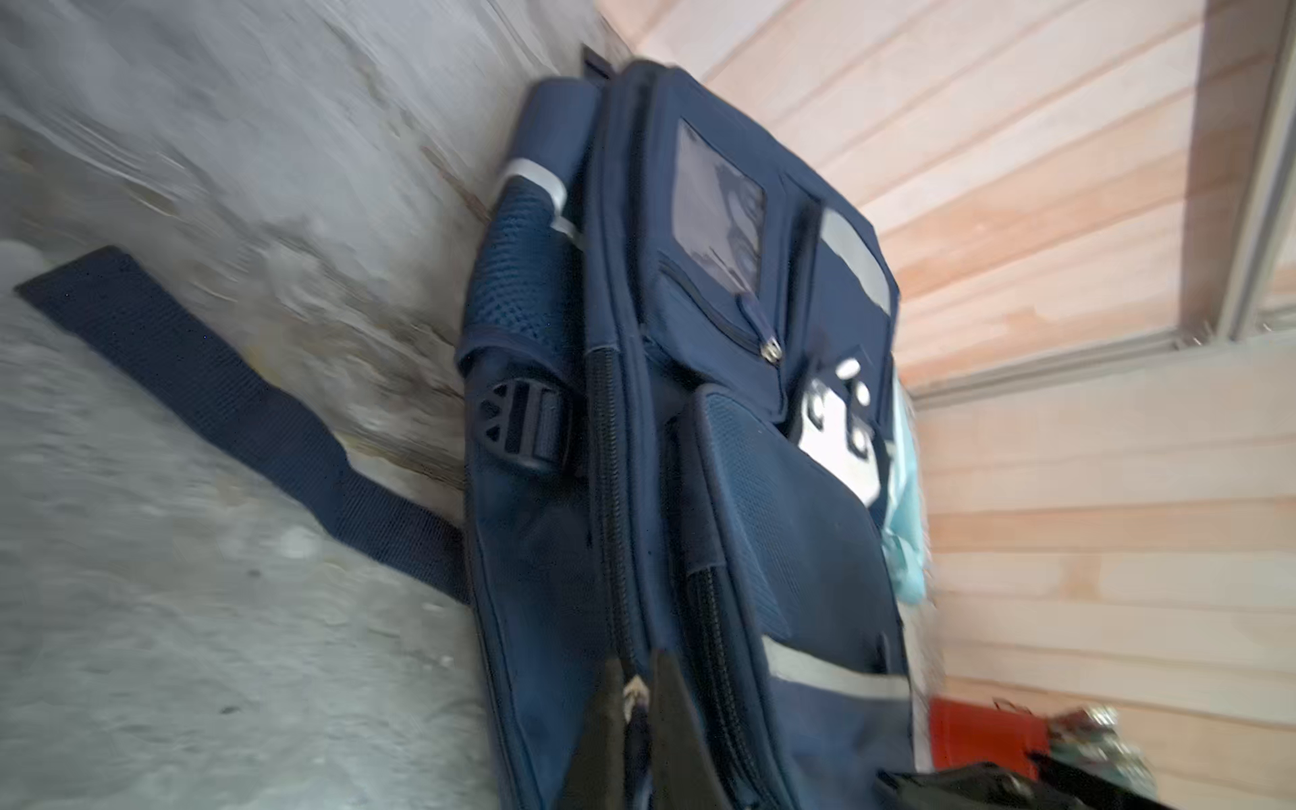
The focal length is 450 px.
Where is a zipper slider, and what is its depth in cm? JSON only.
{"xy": [771, 349], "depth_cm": 25.5}
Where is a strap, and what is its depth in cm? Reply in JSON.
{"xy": [96, 296], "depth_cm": 13.2}
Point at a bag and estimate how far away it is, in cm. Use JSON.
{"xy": [681, 308], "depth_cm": 20.6}
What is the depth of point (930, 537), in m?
0.810
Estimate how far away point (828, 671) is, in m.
0.203
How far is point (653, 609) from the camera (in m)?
0.146
